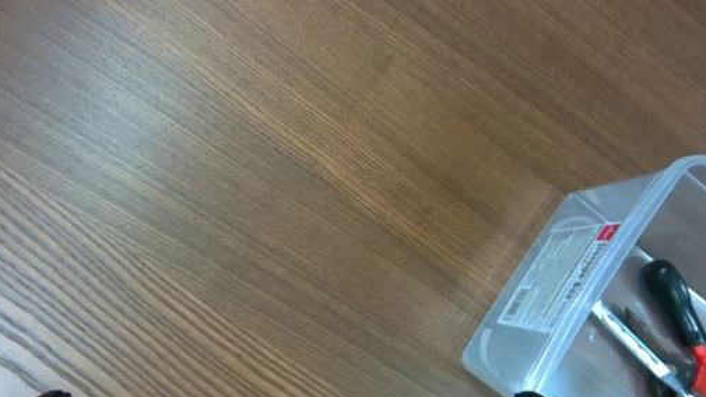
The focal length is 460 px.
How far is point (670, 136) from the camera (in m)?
0.36
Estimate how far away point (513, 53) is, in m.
0.34
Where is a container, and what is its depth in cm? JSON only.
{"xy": [592, 267], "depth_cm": 25.3}
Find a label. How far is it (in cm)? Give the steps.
Position in the image: (554, 280)
Edges: (524, 328), (588, 225)
Size in pixels = sqrt((588 - 524)**2 + (328 - 225)**2) = 121 px
Real size ~ 7.9 cm
Depth = focal length * real size / size in pixels = 460 * 7.9 / 121 = 30.0 cm
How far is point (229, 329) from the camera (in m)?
0.32
